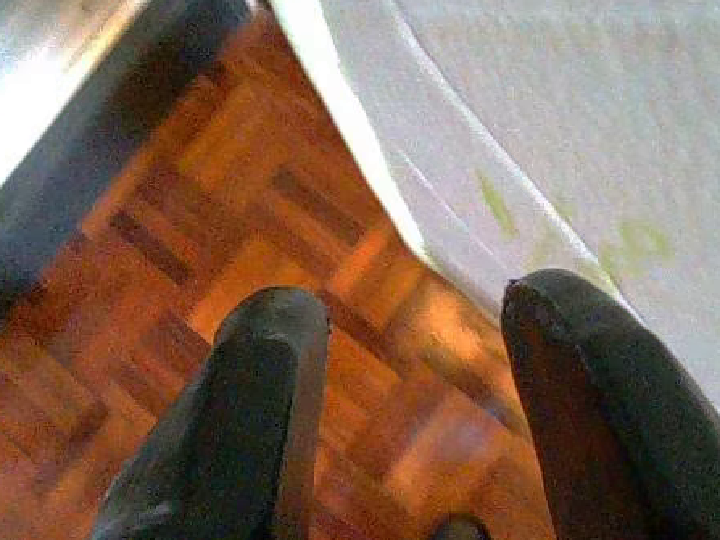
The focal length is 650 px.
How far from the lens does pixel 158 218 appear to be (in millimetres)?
822

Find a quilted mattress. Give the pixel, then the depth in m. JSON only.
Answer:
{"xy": [661, 105], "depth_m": 0.134}

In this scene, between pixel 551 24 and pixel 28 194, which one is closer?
pixel 551 24

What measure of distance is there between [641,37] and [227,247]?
2.320ft

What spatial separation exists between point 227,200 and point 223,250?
0.061 m

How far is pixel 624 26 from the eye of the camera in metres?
0.122

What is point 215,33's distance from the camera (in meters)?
0.822

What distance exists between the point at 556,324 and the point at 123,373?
0.796 m

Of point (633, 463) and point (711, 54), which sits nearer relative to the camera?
point (633, 463)

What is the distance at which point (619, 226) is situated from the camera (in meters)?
0.198

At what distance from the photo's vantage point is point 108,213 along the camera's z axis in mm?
837

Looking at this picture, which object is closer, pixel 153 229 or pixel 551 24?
pixel 551 24

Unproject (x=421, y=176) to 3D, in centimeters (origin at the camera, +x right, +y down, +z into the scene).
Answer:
(3.2, -4.8, 33.3)

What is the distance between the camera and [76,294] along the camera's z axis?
2.728ft

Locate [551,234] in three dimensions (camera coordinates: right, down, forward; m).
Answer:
(0.076, -0.014, 0.252)

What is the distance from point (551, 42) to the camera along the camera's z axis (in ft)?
0.475

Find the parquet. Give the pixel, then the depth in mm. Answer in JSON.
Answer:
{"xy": [176, 232], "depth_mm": 814}

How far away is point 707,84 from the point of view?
0.388 feet

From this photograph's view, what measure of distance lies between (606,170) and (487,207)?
0.115m
